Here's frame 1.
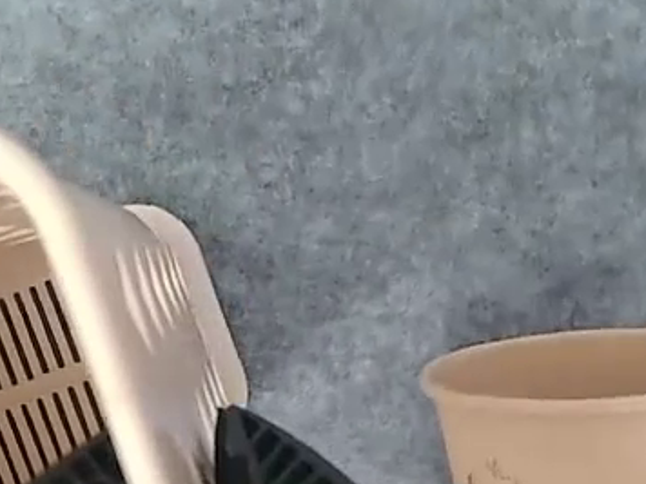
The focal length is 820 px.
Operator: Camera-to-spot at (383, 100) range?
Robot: ~23.8 cm
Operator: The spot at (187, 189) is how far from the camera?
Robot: ~23.5 cm
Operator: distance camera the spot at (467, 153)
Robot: ~23.8 cm
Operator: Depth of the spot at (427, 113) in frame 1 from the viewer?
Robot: ~23.9 cm
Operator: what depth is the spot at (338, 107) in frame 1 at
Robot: ~23.8 cm
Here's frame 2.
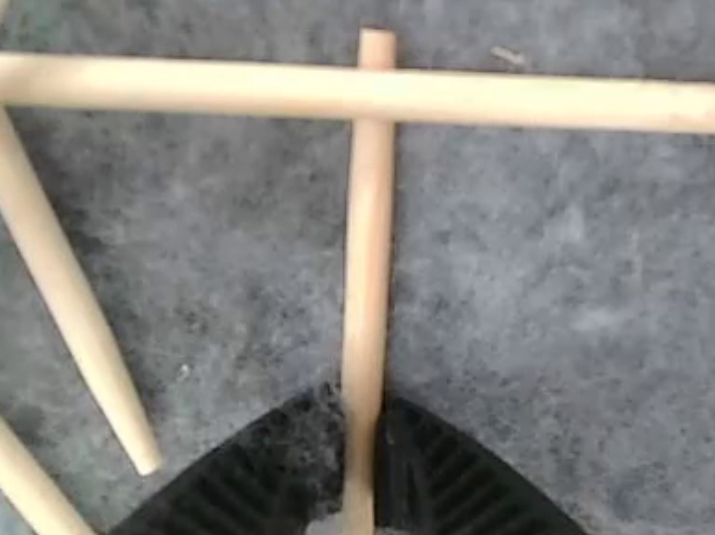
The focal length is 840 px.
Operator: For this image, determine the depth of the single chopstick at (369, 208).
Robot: ~11.4 cm
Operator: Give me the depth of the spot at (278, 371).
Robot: ~12.5 cm
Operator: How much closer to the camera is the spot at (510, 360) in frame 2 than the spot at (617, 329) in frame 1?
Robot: 11.0 cm
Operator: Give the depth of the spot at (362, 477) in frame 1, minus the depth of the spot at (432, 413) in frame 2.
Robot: 11.1 cm
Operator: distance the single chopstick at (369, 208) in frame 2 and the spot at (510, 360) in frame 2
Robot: ~3.1 cm
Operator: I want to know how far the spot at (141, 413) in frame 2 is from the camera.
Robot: ~12.7 cm
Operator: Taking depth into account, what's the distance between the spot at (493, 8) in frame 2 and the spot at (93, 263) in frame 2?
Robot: ~6.5 cm
